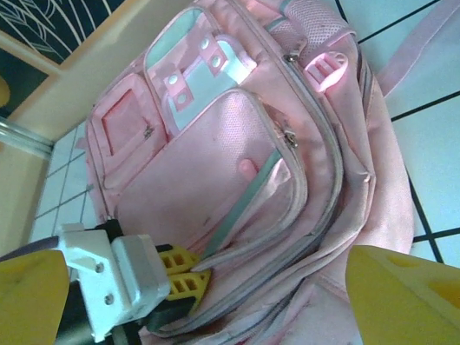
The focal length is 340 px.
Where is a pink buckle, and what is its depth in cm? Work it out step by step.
Position in the image: (327, 67)
Endpoints: (309, 81), (346, 56)
Apparent size = sqrt((346 - 309)**2 + (81 - 56)**2) = 45 px
Physical size ~ 3.6 cm
Depth = focal length * physical size / apparent size = 340 * 3.6 / 45 = 27.2 cm
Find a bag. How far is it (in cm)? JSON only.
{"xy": [242, 144], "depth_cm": 31.2}
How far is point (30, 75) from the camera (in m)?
0.716
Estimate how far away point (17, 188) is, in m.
0.830
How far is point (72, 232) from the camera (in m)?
0.205
